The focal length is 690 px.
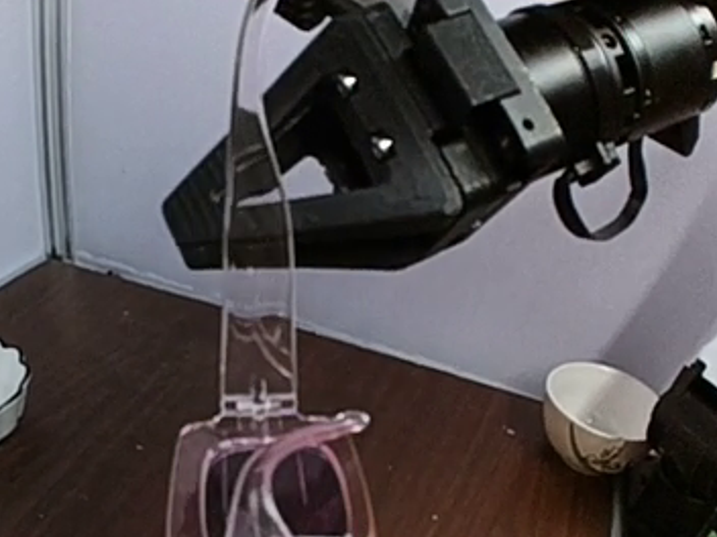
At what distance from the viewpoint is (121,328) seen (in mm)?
691

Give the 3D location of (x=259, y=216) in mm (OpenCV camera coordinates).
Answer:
(-26, -14, 181)

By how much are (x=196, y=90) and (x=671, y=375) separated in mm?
598

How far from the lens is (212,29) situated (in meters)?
0.713

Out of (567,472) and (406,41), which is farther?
(567,472)

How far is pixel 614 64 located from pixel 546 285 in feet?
1.606

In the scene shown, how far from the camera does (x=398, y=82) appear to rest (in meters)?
0.188

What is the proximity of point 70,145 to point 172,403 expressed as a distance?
0.430 m

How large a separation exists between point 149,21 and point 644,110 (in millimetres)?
656

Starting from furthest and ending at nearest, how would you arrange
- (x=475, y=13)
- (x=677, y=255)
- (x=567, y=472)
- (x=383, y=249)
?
(x=677, y=255) > (x=567, y=472) > (x=383, y=249) > (x=475, y=13)

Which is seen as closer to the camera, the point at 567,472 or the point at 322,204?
the point at 322,204

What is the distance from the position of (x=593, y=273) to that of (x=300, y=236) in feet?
1.754

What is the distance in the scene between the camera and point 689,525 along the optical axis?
460 millimetres

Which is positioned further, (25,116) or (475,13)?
(25,116)

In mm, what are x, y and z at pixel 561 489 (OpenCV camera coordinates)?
(177, 184, 551)

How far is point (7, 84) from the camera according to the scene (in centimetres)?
73.2

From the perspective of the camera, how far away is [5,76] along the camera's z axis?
0.723 meters

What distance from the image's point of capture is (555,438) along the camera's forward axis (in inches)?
22.23

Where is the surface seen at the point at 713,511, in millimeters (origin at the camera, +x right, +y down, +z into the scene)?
(274, 171, 449)

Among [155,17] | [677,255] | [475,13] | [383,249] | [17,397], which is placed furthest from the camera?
[155,17]

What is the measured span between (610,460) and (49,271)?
0.664 meters

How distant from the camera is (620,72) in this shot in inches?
8.46

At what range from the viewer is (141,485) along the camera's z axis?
48.7 centimetres
